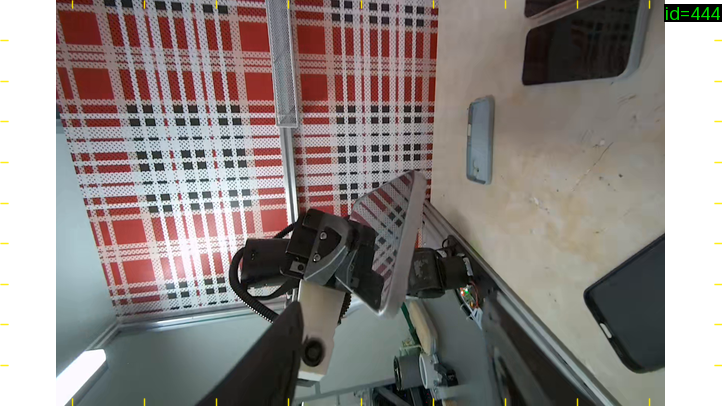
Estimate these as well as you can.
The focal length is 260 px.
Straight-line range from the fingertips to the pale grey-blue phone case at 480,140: 17.6in.
